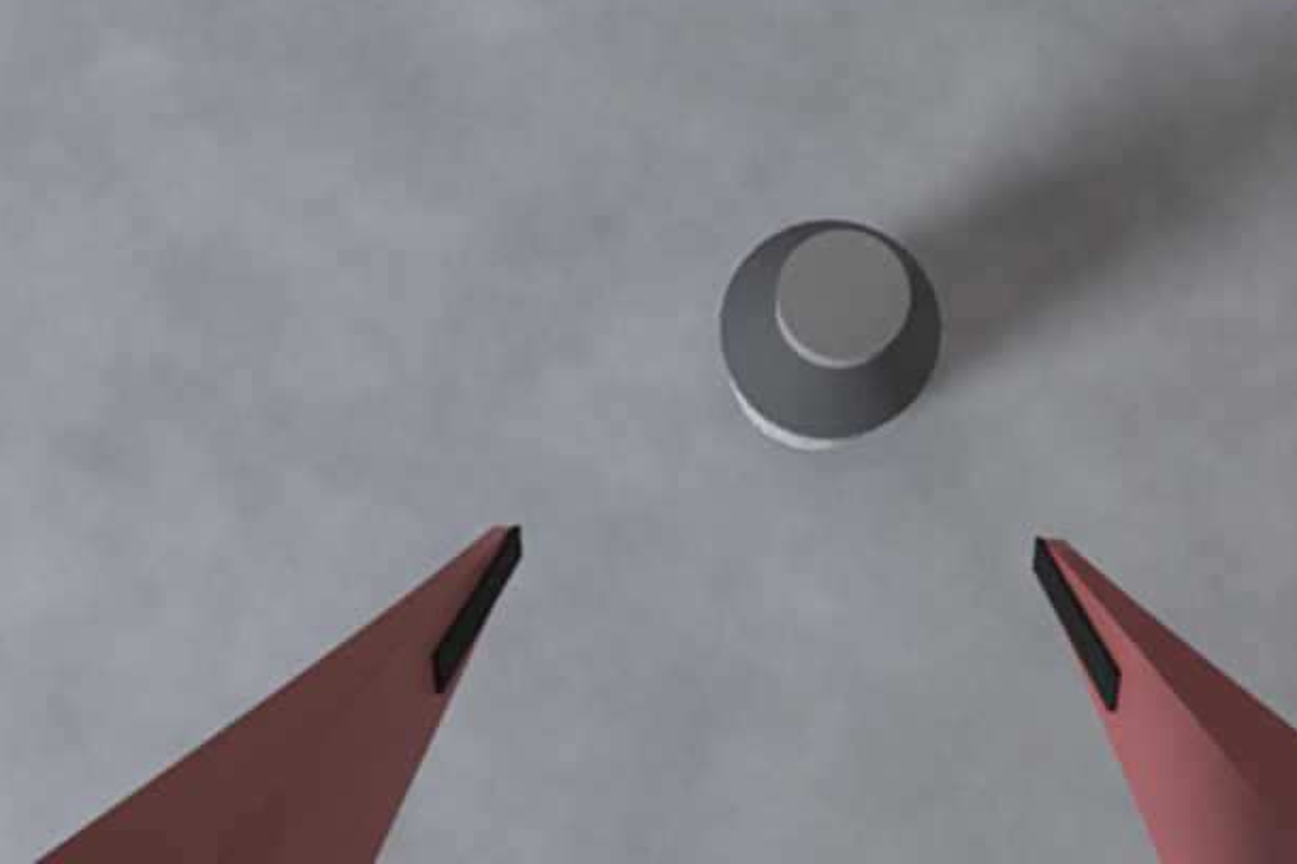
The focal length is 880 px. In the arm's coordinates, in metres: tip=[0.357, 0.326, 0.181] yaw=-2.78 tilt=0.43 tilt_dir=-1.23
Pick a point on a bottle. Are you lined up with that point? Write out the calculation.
Bottle: pixel (830, 327)
Spot straight below the gripper: (771, 514)
Error right in the picture ≈ 0.011 m
Error up in the picture ≈ 0.046 m
Picture right, in the arm's axes = (cos(yaw), sin(yaw)) = (cos(-2.78), sin(-2.78)) = (-0.935, -0.354)
Picture up, in the arm's axes = (-sin(yaw), cos(yaw)) = (0.354, -0.935)
Move = error right × picture right + error up × picture up = 0.011 × (-0.935, -0.354) + 0.046 × (0.354, -0.935) = (0.006, -0.047) m
Target = tip + move = (0.357, 0.326) + (0.006, -0.047) = (0.363, 0.279) m
Distance to move = √(0.006² + (-0.047)²) = 0.047 m
Lined up (within 0.02 m)? 0.047 ≥ 0.02, so no
